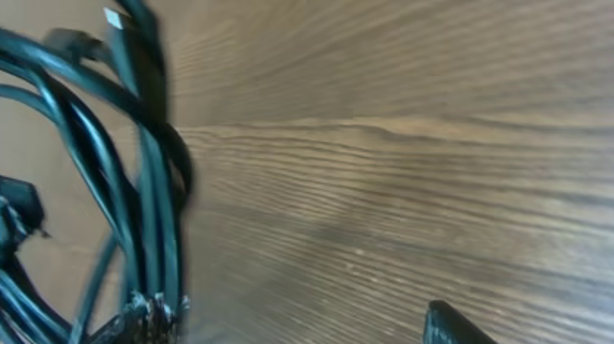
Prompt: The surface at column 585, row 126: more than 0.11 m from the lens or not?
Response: Yes

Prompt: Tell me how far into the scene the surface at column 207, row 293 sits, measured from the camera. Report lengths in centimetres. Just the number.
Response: 38.5

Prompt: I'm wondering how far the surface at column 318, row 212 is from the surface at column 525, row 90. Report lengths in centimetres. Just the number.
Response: 14.7

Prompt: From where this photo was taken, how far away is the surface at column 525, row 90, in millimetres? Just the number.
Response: 235

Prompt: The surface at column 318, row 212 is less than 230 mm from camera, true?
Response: No

